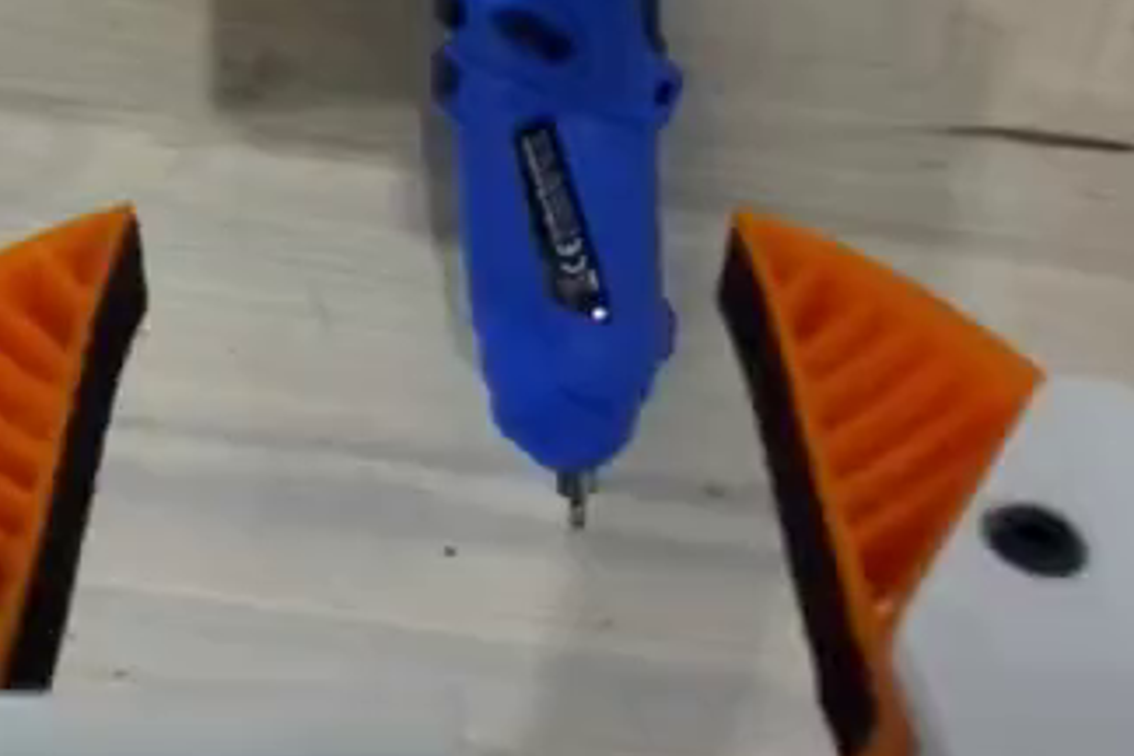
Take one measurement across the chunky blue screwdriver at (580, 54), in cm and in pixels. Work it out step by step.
True size ≈ 5.0 cm
Edge pixels: (434, 68), (664, 47)
Apparent size = √((664 − 434)² + (68 − 47)²) = 231 px
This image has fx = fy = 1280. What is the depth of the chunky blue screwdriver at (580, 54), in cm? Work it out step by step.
Distance = focal length × true size / apparent size = 1280 × 5.0 / 231 = 27.7 cm
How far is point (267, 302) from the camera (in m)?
0.339
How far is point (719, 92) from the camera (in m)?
0.313
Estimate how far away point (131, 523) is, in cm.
36.8
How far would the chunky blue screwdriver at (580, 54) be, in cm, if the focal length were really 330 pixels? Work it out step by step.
Distance = focal length × true size / apparent size = 330 × 5.0 / 231 = 7.1 cm
